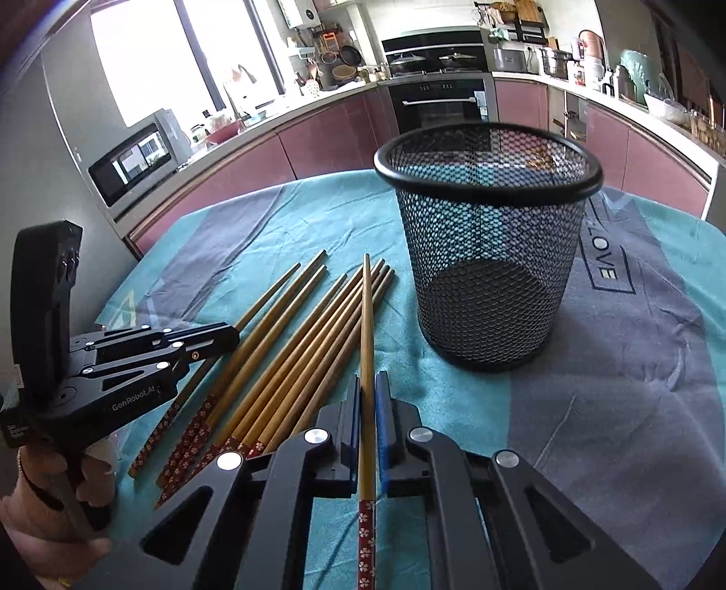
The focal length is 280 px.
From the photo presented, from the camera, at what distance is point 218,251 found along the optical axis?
0.977ft

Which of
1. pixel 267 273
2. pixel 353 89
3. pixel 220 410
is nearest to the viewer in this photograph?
pixel 220 410

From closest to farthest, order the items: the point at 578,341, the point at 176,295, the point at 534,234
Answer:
the point at 534,234
the point at 578,341
the point at 176,295

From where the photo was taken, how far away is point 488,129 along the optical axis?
0.11m

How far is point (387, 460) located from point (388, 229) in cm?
19.6

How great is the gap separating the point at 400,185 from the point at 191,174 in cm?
84.5

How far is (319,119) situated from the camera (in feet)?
3.78

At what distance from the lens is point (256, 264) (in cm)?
25.3

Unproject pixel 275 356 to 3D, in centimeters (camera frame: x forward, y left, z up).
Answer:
(17.2, 5.7, -2.7)

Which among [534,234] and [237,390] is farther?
[237,390]

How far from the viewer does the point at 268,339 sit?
0.18m

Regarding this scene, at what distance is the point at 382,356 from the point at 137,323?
30.9 centimetres

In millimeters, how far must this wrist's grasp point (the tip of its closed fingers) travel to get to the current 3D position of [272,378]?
60

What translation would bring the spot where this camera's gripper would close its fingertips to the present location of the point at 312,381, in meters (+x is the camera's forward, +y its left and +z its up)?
(0.019, 0.029, 0.000)

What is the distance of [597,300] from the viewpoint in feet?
0.43

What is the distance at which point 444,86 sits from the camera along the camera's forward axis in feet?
4.89

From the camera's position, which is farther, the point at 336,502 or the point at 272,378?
the point at 272,378

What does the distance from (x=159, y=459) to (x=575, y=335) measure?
0.904ft

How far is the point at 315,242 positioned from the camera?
0.815 ft

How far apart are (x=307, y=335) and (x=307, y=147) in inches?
49.27

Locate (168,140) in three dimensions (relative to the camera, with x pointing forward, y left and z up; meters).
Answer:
(0.616, 0.644, 0.576)

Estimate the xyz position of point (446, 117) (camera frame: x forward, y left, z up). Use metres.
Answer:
(1.705, -0.644, 1.524)

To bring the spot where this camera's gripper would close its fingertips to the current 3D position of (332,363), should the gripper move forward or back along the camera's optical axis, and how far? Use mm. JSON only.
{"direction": "forward", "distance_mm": 24}

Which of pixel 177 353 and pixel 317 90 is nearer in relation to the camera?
pixel 177 353

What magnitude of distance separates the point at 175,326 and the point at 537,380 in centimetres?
28.2

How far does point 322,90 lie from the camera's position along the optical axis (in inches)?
70.35

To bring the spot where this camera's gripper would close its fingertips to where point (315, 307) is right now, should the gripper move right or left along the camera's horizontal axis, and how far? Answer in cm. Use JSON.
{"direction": "left", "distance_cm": 3.3}
